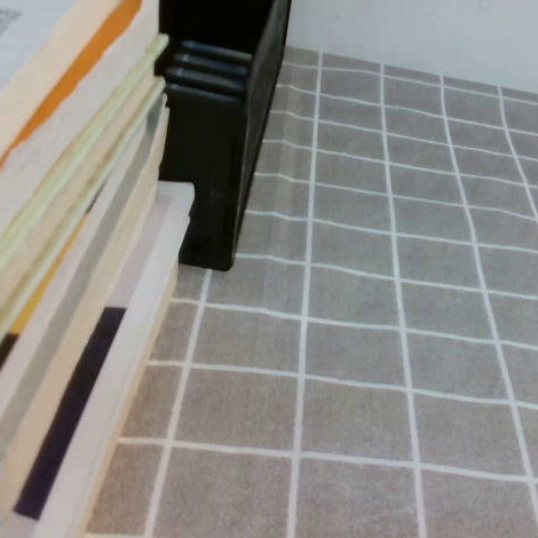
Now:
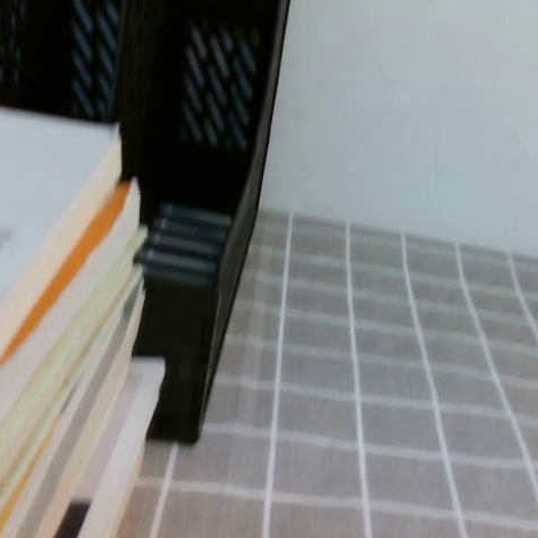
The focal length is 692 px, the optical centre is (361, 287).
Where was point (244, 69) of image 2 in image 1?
out of view
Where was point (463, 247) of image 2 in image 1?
[505, 91]
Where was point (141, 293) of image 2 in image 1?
[165, 108]
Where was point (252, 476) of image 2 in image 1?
[287, 302]
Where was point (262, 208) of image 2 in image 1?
[289, 47]
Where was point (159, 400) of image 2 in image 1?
[190, 223]
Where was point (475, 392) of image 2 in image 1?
[515, 232]
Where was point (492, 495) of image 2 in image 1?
[529, 329]
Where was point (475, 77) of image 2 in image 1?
out of view
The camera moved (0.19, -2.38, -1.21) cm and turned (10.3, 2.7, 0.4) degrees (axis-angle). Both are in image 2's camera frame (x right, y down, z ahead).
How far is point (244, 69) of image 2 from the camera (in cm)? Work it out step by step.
In image 1: out of view, so can't triangulate
Depth ≈ 49.9 cm
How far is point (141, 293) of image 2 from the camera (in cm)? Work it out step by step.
In image 1: (165, 108)
Lens distortion: small
Corrected for the turn = (165, 108) rotated by (-10.3, -2.7, -0.4) degrees = (135, 236)
Shift in y = 236 - 293 = -57 px
Pixels from centre = 236 - 287 = -51 px
Depth = (focal length × move down - pixels from centre × move ahead) / shift = (692 × (-2.38) - (-51) × (-1.21)) / (-57) = (-1646.96 - 61.71) / (-57) = -1708.67 / (-57) = 30.0 cm
